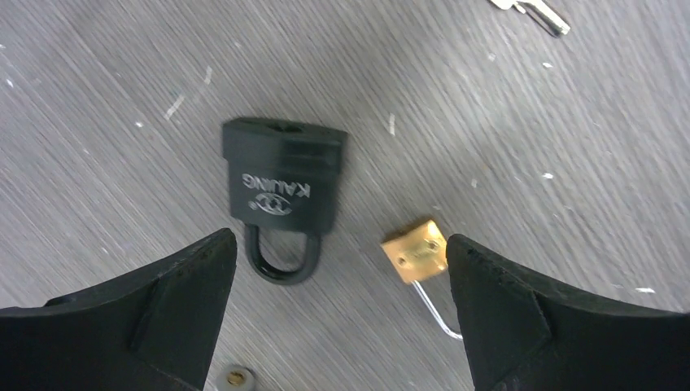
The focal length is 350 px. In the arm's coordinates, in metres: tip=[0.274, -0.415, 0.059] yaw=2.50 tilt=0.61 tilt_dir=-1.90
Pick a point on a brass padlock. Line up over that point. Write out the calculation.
Brass padlock: pixel (412, 244)
Spot straight below the gripper: (355, 210)
Error right in the picture ~ 0.031 m
Error up in the picture ~ -0.013 m
Picture right, in the arm's axes = (cos(yaw), sin(yaw)) = (cos(2.50), sin(2.50)) = (-0.801, 0.598)
Picture up, in the arm's axes = (-sin(yaw), cos(yaw)) = (-0.598, -0.801)
Move = error right * picture right + error up * picture up = 0.031 * (-0.801, 0.598) + (-0.013) * (-0.598, -0.801) = (-0.017, 0.029) m
Target = tip + move = (0.274, -0.415) + (-0.017, 0.029) = (0.257, -0.386) m
Length of the move = sqrt((-0.017)**2 + 0.029**2) = 0.034 m
Already lined up (within 0.02 m)? 0.034 >= 0.02, so no
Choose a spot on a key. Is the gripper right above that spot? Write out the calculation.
Key: pixel (559, 24)
Spot straight below the gripper: (355, 210)
Error right in the picture ~ 0.085 m
Error up in the picture ~ 0.087 m
Picture right, in the arm's axes = (cos(yaw), sin(yaw)) = (cos(2.50), sin(2.50)) = (-0.801, 0.598)
Picture up, in the arm's axes = (-sin(yaw), cos(yaw)) = (-0.598, -0.801)
Move = error right * picture right + error up * picture up = 0.085 * (-0.801, 0.598) + 0.087 * (-0.598, -0.801) = (-0.120, -0.019) m
Target = tip + move = (0.274, -0.415) + (-0.120, -0.019) = (0.154, -0.434) m
Length of the move = sqrt((-0.120)**2 + (-0.019)**2) = 0.121 m
Lined up (within 0.02 m)? 0.121 >= 0.02, so no
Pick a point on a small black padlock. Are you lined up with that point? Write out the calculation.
Small black padlock: pixel (283, 154)
Spot straight below the gripper: (355, 210)
Error right in the picture ~ -0.027 m
Error up in the picture ~ 0.034 m
Picture right, in the arm's axes = (cos(yaw), sin(yaw)) = (cos(2.50), sin(2.50)) = (-0.801, 0.598)
Picture up, in the arm's axes = (-sin(yaw), cos(yaw)) = (-0.598, -0.801)
Move = error right * picture right + error up * picture up = -0.027 * (-0.801, 0.598) + 0.034 * (-0.598, -0.801) = (0.001, -0.043) m
Target = tip + move = (0.274, -0.415) + (0.001, -0.043) = (0.275, -0.458) m
Length of the move = sqrt(0.001**2 + (-0.043)**2) = 0.043 m
Lined up (within 0.02 m)? 0.043 >= 0.02, so no
